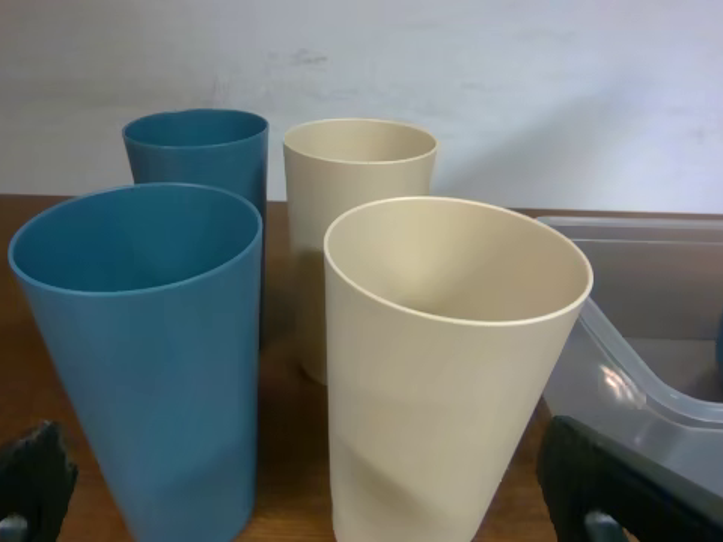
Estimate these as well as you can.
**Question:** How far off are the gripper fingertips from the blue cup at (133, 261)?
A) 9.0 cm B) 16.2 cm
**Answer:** B

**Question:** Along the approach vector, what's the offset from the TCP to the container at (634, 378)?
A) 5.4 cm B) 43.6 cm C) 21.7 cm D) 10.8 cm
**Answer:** D

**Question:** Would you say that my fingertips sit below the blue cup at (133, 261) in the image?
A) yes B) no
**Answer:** A

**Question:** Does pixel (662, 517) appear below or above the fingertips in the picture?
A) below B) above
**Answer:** A

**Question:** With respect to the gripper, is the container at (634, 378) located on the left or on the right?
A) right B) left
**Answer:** A

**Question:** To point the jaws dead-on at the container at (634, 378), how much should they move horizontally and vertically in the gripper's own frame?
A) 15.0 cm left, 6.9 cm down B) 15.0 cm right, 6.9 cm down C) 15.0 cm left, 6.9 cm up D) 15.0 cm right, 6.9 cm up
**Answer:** B

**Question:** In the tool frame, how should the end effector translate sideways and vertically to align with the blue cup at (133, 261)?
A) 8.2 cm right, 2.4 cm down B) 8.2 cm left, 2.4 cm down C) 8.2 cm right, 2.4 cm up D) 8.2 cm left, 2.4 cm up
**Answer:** B

